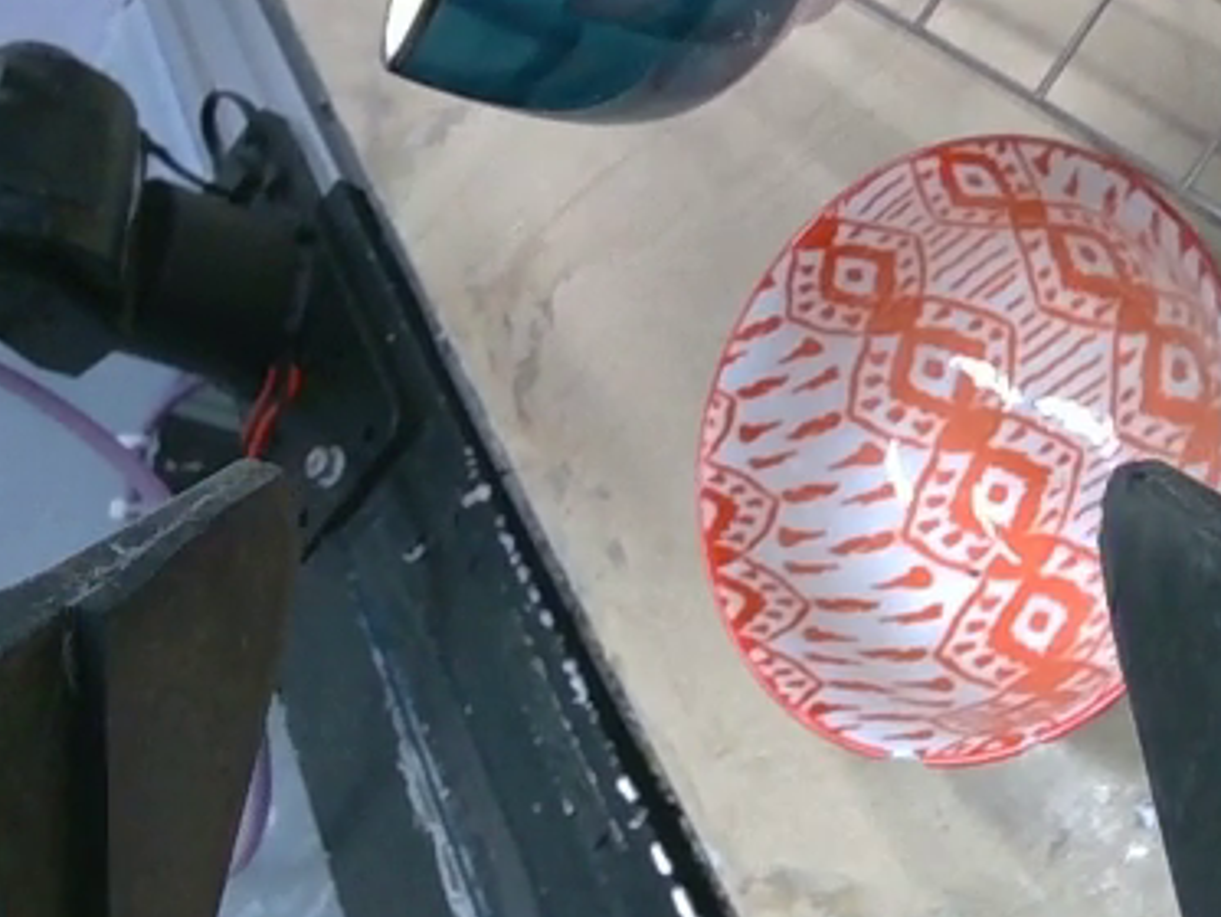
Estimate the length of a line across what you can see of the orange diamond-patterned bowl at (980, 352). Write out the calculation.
Real size ~ 11.5 cm
Opposite edges: (796, 715), (1140, 173)
Apparent size = sqrt((1140 - 796)**2 + (715 - 173)**2) = 642 px
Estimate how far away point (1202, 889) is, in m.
0.12
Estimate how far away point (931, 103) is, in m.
0.36
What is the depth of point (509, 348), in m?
0.45
